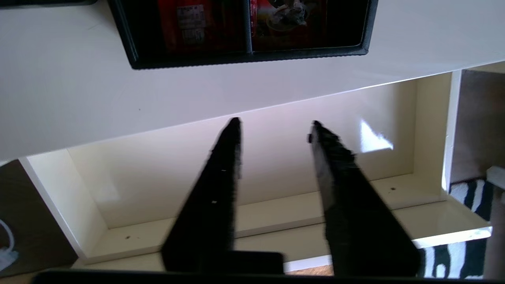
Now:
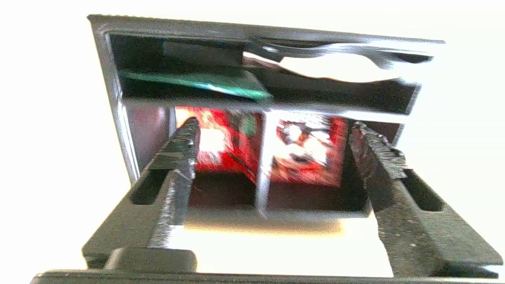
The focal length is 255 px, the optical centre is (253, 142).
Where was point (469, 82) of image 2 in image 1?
[356, 118]
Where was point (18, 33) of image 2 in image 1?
[135, 160]
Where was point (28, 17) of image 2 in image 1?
[138, 152]
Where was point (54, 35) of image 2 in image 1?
[150, 156]
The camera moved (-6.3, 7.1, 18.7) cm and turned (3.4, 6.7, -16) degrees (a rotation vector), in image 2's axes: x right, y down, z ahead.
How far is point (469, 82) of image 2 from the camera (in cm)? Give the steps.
Match in image 1: (356, 118)
Lens distortion: small
With the camera's turn undone = (356, 118) rotated by (-3.4, -6.7, 16) degrees = (323, 158)
Disparity in x = 323 - 469 = -146 px
Pixels from centre = 323 - 253 = 70 px
Depth = (focal length * move right - pixels from centre * move ahead) / disparity = (255 * (-6.3) - 70 * 18.7) / (-146) = (-1606.5 - 1309) / (-146) = -2915.5 / (-146) = 20.0 cm
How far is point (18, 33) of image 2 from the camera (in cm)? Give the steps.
Match in image 1: (135, 160)
Lens distortion: small
With the camera's turn undone = (135, 160) rotated by (-3.4, -6.7, 16) degrees = (94, 137)
Disparity in y = 137 - 33 = 104 px
Pixels from centre = 137 - 142 = -5 px
Depth = (focal length * move down - pixels from centre * move ahead) / disparity = (255 * 7.1 - (-5) * 18.7) / 104 = (1810.5 - (-93.5)) / 104 = 1904 / 104 = 18.3 cm
